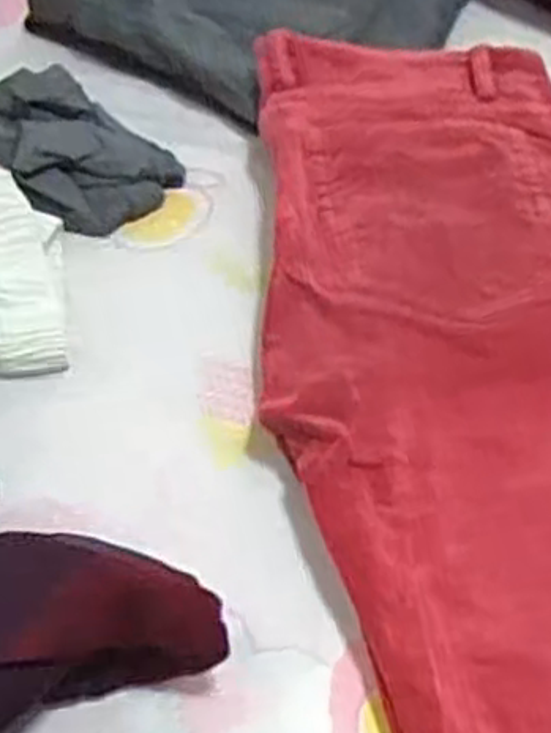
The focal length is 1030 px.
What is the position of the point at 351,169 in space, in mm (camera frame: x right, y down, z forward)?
(49, -128, 684)

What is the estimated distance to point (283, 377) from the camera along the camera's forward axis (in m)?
0.583

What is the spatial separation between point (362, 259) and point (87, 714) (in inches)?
12.43

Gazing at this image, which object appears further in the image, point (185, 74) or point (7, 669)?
point (185, 74)

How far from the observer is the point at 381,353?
1.980 ft

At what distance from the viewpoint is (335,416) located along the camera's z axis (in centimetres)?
56.6

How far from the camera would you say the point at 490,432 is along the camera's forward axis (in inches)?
23.02

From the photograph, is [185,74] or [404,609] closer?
[404,609]

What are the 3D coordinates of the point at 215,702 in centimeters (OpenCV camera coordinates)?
(-3.0, 16.5, 50.2)

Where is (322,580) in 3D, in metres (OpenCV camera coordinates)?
(0.024, 0.113, 0.539)

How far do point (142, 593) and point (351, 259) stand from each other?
258 millimetres

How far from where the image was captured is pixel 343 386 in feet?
1.918

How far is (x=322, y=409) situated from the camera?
567 millimetres

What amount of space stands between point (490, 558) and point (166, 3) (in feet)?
1.620

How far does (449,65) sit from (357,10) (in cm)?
11.8

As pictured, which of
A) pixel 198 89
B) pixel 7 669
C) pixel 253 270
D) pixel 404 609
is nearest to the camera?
pixel 7 669

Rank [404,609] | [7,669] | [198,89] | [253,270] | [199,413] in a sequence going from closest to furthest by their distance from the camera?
[7,669]
[404,609]
[199,413]
[253,270]
[198,89]

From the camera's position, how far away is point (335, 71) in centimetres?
72.8

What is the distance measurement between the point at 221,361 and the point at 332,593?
0.560 feet

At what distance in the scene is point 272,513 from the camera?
0.568 meters

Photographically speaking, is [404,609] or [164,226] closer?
[404,609]

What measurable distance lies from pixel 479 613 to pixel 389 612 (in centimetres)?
4.7

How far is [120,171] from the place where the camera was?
0.707 metres
